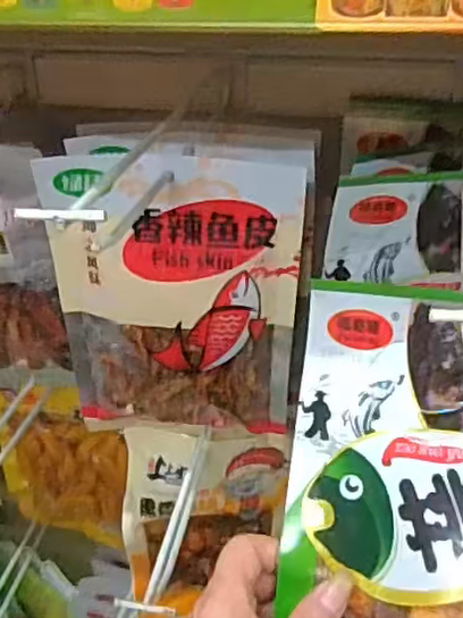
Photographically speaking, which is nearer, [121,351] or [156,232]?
[156,232]

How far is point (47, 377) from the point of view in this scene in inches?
25.80

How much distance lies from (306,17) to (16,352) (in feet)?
1.51

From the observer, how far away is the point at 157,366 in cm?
52.2

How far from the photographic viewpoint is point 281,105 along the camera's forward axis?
56.9 cm

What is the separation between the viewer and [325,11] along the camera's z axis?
0.790ft

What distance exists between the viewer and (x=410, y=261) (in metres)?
0.46

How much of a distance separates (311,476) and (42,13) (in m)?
0.26

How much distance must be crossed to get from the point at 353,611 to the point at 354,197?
236 millimetres

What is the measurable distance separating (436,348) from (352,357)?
0.155ft

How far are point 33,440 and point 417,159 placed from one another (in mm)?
515

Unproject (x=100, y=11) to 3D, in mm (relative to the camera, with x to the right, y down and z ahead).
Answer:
(-49, -111, 260)

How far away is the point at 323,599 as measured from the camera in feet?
1.16

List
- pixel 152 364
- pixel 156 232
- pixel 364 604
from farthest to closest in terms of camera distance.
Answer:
1. pixel 152 364
2. pixel 156 232
3. pixel 364 604

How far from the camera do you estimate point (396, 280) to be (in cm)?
46.7

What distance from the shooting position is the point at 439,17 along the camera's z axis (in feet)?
0.76

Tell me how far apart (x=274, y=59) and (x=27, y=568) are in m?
0.73

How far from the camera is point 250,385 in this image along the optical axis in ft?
1.75

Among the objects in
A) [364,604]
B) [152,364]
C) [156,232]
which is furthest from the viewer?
[152,364]

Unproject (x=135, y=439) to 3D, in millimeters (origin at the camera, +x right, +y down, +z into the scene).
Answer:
(-93, 124, 665)

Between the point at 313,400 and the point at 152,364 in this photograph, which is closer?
the point at 313,400

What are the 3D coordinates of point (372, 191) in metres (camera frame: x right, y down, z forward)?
(0.086, -0.072, 0.434)
